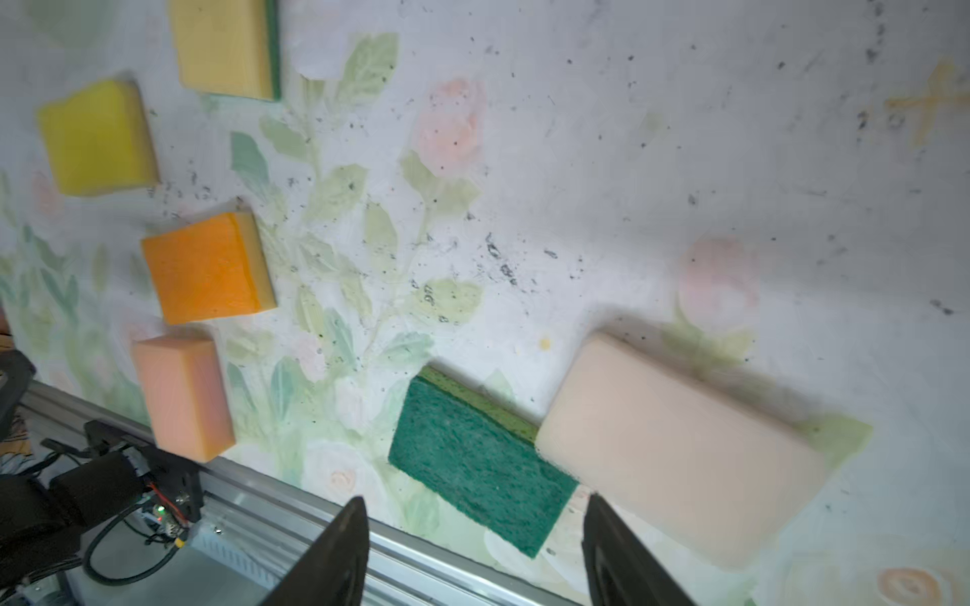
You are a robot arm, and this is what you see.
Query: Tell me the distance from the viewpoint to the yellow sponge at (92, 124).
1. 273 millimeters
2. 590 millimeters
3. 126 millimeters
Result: 1
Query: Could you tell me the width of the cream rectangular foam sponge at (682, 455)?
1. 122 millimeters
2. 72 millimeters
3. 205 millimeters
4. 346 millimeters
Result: 2
